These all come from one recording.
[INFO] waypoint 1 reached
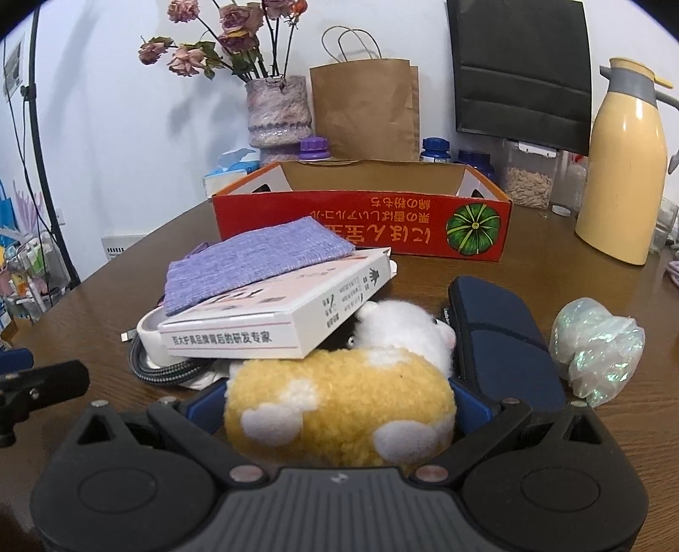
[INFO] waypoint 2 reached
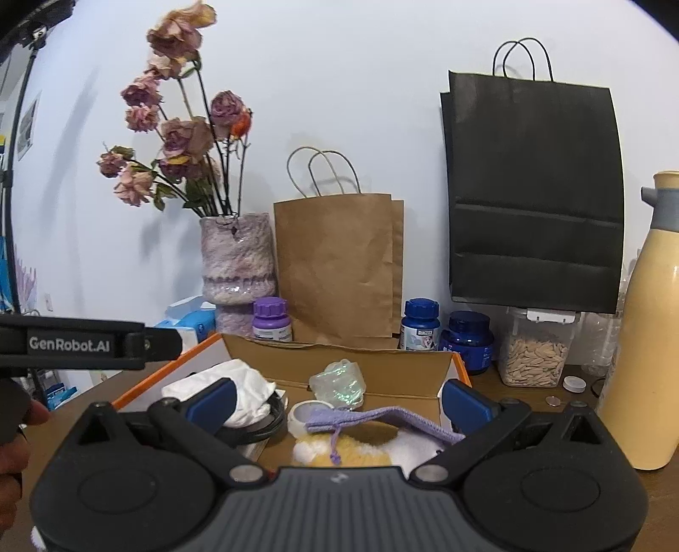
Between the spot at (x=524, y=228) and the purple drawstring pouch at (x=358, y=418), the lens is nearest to the purple drawstring pouch at (x=358, y=418).
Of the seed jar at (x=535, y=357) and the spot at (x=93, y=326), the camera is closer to the spot at (x=93, y=326).
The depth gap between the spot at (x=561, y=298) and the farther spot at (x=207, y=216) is 154 mm.
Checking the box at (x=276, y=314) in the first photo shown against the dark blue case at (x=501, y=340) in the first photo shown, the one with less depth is the box.
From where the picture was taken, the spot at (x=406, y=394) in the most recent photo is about 397 mm away.
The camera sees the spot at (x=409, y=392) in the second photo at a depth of 395 mm.
